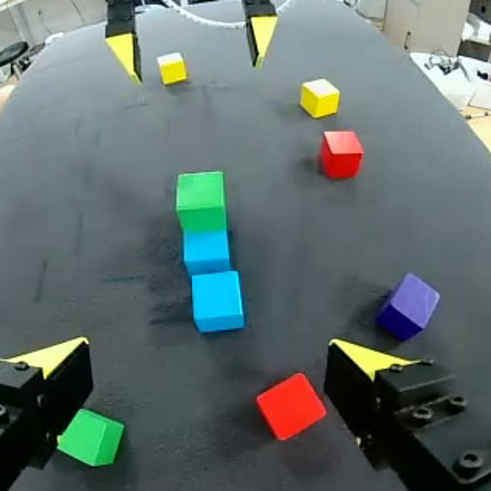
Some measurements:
What sign is the red cube seen at [341, 155]'s horizontal offset from centre if leftward counts as positive, positive or negative?
Negative.
If the arm must stay on the far side of the green cube seen at [200, 203] from the red cube seen at [341, 155], which side of the green cube seen at [200, 203] should it be on, right or left?
Left.
If I'm looking into the lens and want the green cube seen at [200, 203] moved next to the yellow cube seen at [321, 98], do I move it to my left or right?
Left.
Counting pixel columns from the left edge, does the blue cube seen at [217, 307] sit in a higher-numbered column than the yellow cube seen at [321, 98]?
No.
At a constant speed, which of the blue cube seen at [217, 307] or the yellow cube seen at [321, 98] would the camera reach later if heading straight for it?
The yellow cube.
